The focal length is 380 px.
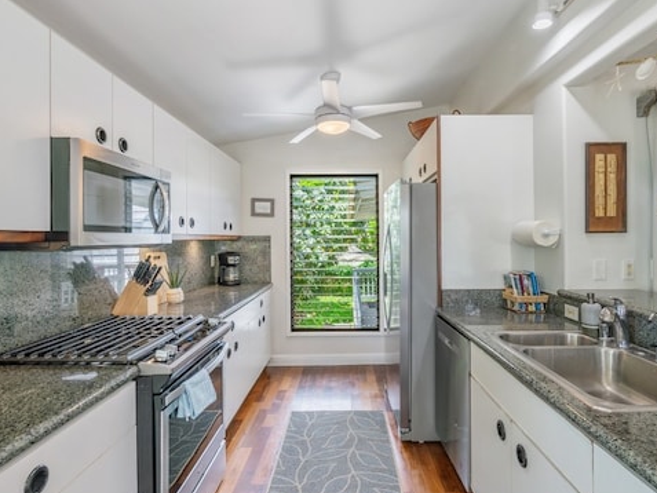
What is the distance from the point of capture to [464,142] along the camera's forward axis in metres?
2.49

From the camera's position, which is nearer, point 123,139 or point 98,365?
point 98,365

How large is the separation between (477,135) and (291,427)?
8.08ft

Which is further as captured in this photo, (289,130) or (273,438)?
(289,130)

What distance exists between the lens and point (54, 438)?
1.05 metres

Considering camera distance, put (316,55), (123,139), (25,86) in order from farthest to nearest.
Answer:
1. (316,55)
2. (123,139)
3. (25,86)

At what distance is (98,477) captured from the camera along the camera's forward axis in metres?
1.24

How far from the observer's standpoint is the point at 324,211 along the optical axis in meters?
4.27

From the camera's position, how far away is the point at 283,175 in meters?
4.20

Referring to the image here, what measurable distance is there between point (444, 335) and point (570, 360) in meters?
0.75

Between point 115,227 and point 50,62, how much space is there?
0.64 meters

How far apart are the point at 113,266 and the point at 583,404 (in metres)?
2.39

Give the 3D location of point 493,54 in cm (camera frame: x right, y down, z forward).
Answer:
(126, -147, 274)

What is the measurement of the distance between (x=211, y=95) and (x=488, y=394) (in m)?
2.63

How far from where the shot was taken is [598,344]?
5.50 ft

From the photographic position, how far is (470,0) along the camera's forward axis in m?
2.02

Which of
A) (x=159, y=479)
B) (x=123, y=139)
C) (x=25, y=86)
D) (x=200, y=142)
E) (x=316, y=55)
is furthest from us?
(x=200, y=142)

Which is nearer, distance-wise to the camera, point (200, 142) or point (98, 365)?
point (98, 365)

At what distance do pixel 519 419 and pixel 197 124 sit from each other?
10.8 ft

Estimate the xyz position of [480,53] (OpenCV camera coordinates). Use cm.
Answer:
(117, -150, 278)

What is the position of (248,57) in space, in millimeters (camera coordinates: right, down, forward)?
(-490, -1177, 2305)

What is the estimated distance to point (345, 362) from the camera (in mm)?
4242

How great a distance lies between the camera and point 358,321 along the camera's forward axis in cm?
431
